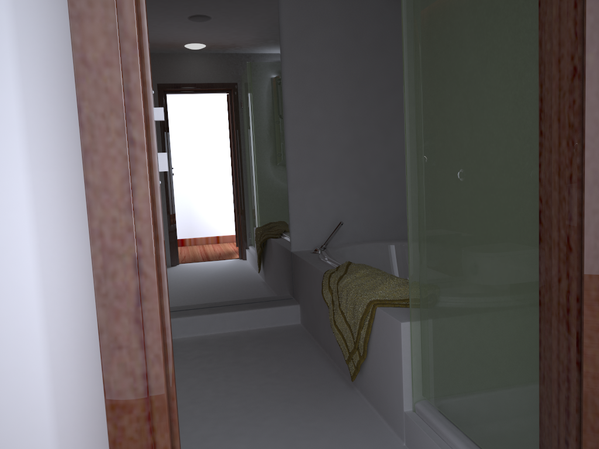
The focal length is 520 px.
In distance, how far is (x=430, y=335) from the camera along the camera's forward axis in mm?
1738

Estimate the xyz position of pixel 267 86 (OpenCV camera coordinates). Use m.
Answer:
(-0.21, -0.90, 3.37)

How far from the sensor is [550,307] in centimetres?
101

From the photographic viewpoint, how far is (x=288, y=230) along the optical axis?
3489 mm

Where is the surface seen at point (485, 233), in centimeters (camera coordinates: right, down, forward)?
(50, 2, 138)

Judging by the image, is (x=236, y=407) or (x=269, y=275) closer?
(x=236, y=407)

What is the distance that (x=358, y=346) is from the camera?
7.29ft

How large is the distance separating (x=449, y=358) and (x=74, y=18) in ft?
4.60

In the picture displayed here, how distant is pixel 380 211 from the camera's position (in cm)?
366

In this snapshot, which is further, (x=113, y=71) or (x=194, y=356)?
(x=194, y=356)

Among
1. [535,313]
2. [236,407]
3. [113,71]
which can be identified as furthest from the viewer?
[236,407]

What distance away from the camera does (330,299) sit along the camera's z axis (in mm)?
2513

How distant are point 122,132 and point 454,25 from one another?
1.12 m

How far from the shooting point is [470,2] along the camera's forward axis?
1371mm

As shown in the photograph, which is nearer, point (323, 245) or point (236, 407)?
point (236, 407)

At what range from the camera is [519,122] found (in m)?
1.22

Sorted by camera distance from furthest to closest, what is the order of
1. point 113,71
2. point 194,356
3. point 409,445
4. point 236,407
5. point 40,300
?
point 194,356
point 236,407
point 409,445
point 40,300
point 113,71

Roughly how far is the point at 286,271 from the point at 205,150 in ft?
3.16

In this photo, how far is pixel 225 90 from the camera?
331cm

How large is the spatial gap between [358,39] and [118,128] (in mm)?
3117

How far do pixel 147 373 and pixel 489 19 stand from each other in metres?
1.15

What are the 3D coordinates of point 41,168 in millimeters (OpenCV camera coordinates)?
(-349, -76, 701)

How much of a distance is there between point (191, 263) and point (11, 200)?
8.84 ft
